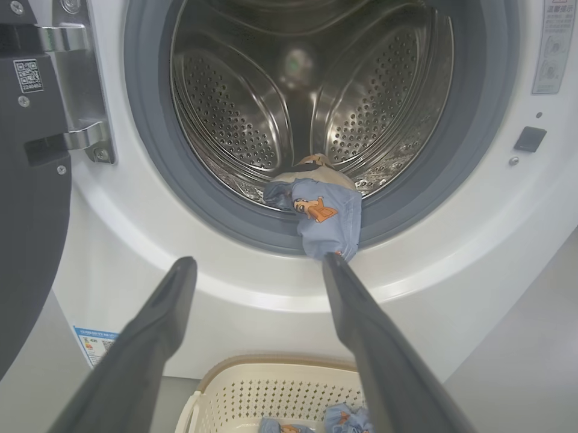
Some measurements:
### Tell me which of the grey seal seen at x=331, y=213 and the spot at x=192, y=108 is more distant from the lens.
The spot at x=192, y=108.

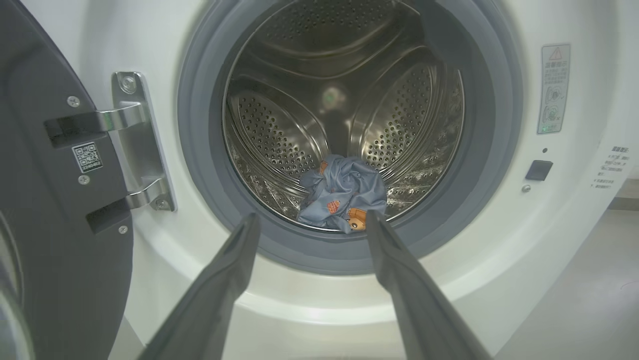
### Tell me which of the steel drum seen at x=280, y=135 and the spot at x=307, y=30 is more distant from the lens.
The steel drum seen at x=280, y=135.

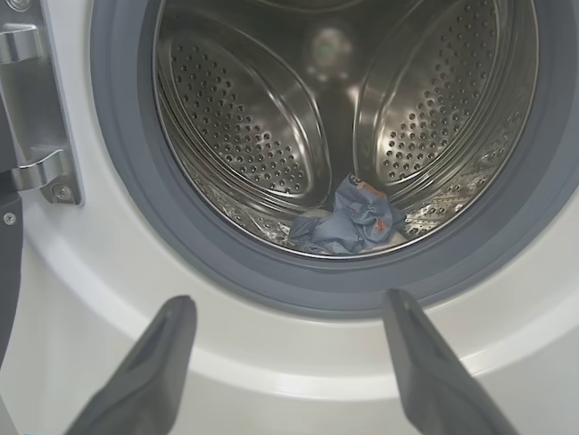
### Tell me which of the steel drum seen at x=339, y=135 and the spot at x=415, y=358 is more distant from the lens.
The steel drum seen at x=339, y=135.

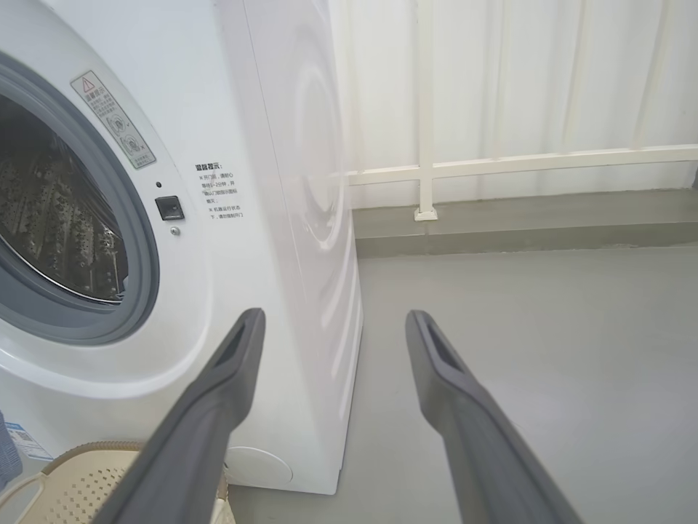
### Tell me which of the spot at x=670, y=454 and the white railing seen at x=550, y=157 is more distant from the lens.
The white railing seen at x=550, y=157.

